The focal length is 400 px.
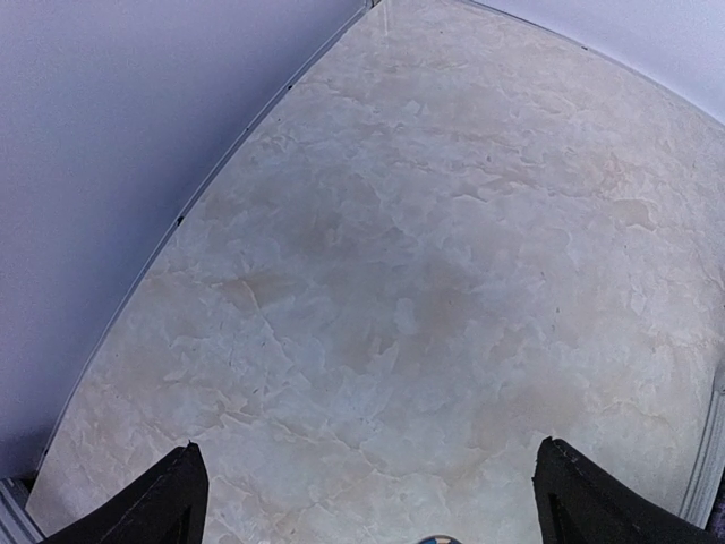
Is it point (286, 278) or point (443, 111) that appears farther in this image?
point (443, 111)

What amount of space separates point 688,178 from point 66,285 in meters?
0.556

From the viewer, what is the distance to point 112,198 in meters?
0.272

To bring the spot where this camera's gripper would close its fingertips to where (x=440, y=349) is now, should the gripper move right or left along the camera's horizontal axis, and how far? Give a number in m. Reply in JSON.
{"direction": "right", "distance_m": 0.049}

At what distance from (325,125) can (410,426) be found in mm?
253

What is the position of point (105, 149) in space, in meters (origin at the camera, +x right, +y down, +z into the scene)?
(-0.192, -0.092, 0.247)

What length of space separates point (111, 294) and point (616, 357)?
404 mm

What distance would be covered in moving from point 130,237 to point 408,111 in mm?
264

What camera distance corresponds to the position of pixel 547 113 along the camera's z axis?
0.322 metres

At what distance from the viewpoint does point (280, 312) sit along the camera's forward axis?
0.277m

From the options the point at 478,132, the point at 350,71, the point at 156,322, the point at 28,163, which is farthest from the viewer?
the point at 350,71

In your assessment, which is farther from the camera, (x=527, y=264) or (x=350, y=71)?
(x=350, y=71)

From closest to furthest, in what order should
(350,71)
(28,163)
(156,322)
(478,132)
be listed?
1. (28,163)
2. (156,322)
3. (478,132)
4. (350,71)

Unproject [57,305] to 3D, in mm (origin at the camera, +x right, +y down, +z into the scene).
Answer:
(-242, 26, 251)

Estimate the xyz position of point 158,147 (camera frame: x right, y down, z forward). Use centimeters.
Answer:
(-17.0, -10.3, 29.1)

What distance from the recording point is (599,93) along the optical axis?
0.328 metres

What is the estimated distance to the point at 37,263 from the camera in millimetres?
227

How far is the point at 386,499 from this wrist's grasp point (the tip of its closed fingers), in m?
0.163

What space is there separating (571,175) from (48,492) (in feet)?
1.739

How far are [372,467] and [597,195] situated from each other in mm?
271

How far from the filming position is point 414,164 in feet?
1.021

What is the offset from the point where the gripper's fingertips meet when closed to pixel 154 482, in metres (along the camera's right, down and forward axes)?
(-0.047, -0.005, -0.023)

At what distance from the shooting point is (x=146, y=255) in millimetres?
319

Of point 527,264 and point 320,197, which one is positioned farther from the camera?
point 320,197

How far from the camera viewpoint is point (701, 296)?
0.250 m

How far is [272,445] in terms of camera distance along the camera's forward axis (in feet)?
0.803

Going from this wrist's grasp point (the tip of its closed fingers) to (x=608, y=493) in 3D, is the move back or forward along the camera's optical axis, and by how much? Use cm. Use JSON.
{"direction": "back", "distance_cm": 3.3}
